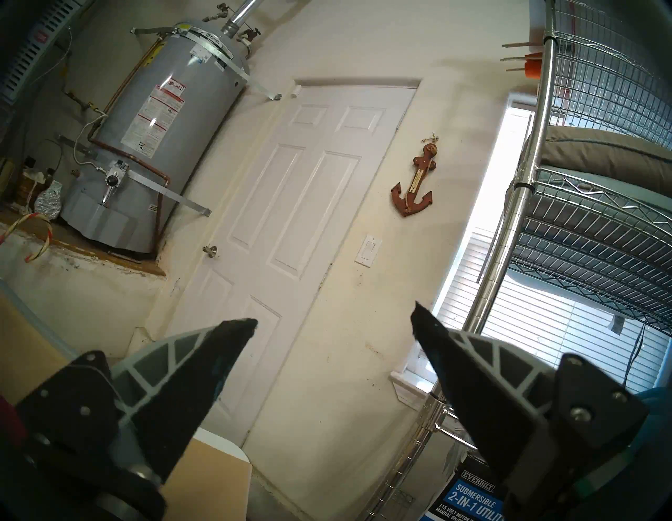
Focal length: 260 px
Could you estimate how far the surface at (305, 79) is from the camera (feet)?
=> ~4.9 ft.
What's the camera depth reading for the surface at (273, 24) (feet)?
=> ~6.5 ft.
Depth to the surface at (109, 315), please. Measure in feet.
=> ~4.2 ft.
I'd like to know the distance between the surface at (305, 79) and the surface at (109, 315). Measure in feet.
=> ~6.1 ft.
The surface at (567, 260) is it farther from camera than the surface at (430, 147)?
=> No.
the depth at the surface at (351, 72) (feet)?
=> ~4.4 ft.
